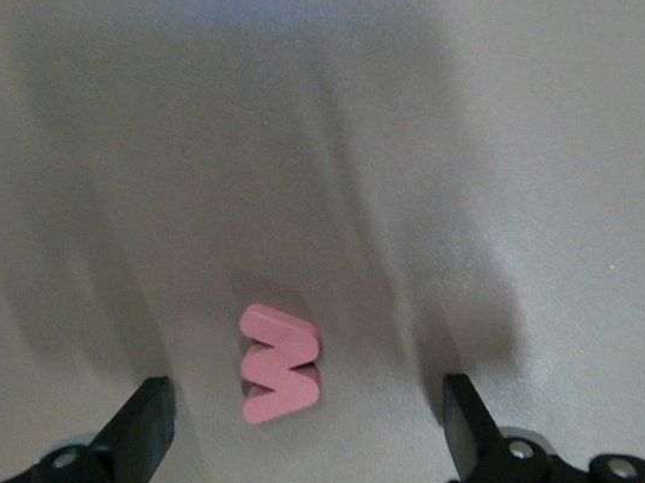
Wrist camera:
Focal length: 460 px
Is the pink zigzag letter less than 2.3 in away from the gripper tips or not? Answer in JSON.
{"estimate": true}
